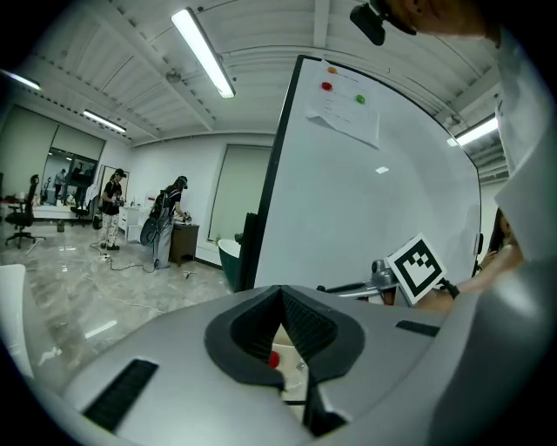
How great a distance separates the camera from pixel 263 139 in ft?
7.953

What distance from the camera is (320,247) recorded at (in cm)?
26.9

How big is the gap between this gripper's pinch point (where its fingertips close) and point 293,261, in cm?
16.5

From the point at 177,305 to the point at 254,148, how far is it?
115.94 inches

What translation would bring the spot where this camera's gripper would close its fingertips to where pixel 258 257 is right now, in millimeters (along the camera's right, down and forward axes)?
(-50, 19, 157)

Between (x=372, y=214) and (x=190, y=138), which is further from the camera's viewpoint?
(x=190, y=138)

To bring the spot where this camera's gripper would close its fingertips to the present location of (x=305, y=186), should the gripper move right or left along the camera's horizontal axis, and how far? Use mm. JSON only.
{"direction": "right", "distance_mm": 46}

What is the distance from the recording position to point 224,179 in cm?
254.8

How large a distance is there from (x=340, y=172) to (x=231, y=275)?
172.3 cm

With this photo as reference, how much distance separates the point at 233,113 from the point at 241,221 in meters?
2.147

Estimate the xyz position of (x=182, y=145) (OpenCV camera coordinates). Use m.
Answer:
(-2.436, -1.945, 2.588)

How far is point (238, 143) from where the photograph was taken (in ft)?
8.094

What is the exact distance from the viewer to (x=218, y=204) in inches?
100.99

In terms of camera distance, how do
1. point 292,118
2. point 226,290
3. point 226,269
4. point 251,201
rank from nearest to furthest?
point 292,118 < point 226,269 < point 226,290 < point 251,201

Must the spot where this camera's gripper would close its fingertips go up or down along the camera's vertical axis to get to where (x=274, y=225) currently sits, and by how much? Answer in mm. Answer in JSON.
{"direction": "up", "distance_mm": 49}

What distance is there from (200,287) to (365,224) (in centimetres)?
223.6

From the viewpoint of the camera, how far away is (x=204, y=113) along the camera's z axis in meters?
1.922

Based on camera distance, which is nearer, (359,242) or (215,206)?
(359,242)

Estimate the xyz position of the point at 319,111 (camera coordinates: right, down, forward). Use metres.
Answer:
(0.101, -0.279, 0.261)

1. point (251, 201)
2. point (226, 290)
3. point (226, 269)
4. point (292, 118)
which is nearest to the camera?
point (292, 118)

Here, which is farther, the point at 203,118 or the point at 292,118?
the point at 203,118

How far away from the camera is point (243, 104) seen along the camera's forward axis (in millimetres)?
1773

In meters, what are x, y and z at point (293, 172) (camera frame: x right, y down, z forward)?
(0.031, -0.105, 0.265)

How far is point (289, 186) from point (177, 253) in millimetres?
2764

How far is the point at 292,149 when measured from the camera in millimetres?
264

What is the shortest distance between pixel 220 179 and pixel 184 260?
72.25 inches

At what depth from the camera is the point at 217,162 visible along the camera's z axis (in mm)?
2511
